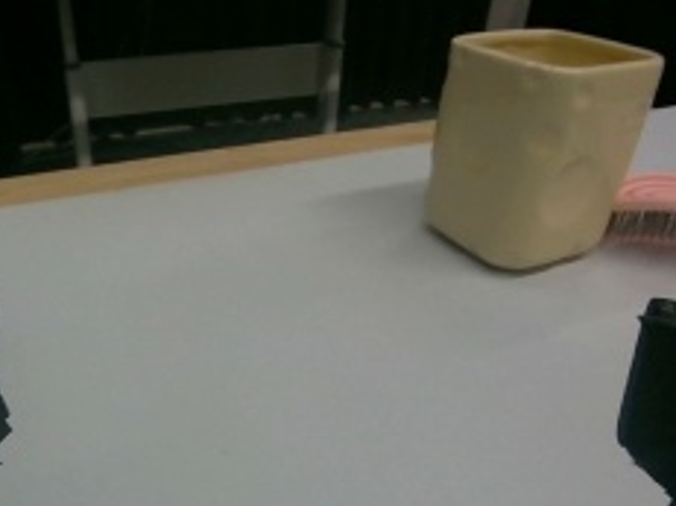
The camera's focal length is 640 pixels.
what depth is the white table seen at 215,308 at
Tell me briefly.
Maybe 31.7 centimetres.
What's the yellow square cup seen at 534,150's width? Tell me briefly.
Around 10.1 centimetres, I'd say.
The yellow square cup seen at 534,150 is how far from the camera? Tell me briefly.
30.6 centimetres.
